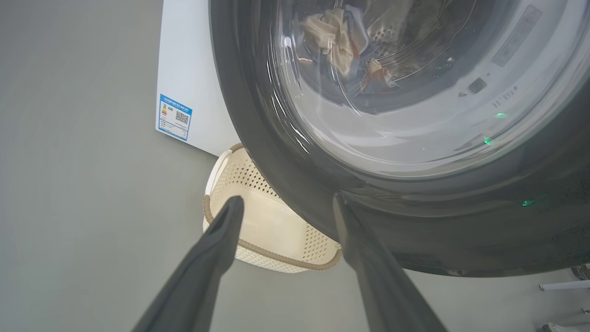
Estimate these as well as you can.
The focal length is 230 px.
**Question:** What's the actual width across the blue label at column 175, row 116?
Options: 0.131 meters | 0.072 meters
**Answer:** 0.072 meters

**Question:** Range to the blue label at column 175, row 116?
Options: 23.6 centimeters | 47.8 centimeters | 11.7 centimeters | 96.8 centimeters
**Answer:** 47.8 centimeters

